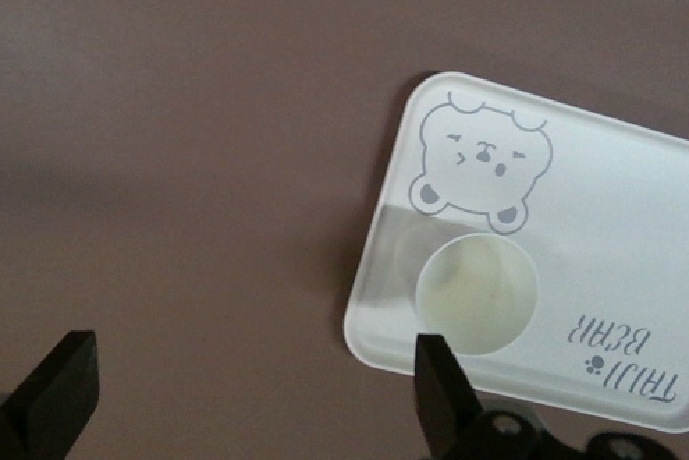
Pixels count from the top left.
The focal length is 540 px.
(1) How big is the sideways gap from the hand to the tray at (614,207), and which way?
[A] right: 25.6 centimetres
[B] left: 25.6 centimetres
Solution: A
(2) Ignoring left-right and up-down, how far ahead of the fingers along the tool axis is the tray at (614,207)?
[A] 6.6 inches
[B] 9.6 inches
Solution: B
